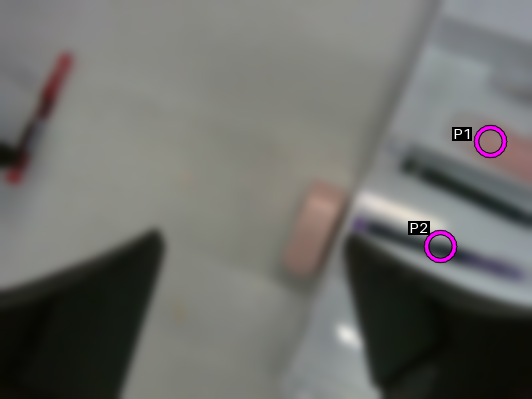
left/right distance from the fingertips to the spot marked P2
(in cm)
12.3 right
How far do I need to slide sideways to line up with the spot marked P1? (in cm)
15.0 right
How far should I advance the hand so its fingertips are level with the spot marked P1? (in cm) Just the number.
8.1
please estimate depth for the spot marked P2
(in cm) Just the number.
21.6
